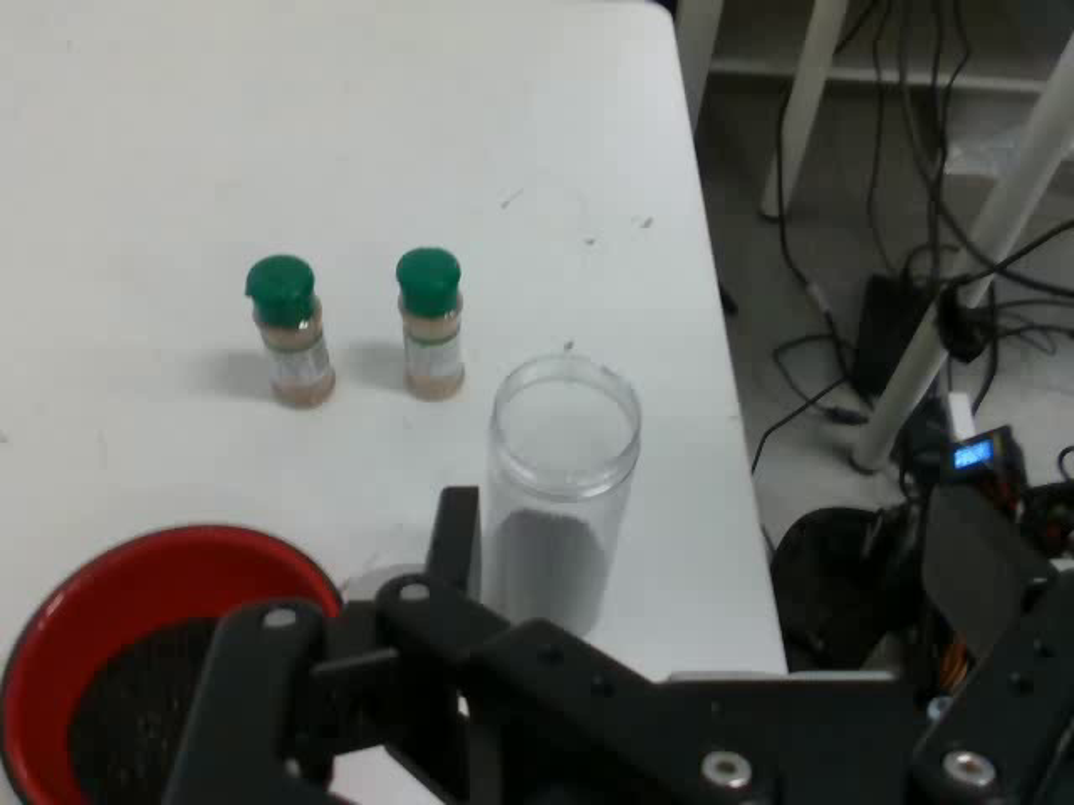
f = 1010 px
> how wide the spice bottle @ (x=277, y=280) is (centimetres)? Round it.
3 centimetres.
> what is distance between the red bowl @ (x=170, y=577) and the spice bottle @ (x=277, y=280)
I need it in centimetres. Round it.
16 centimetres.
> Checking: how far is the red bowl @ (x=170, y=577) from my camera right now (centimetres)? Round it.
51 centimetres.
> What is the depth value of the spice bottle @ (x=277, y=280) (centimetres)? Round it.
55 centimetres.
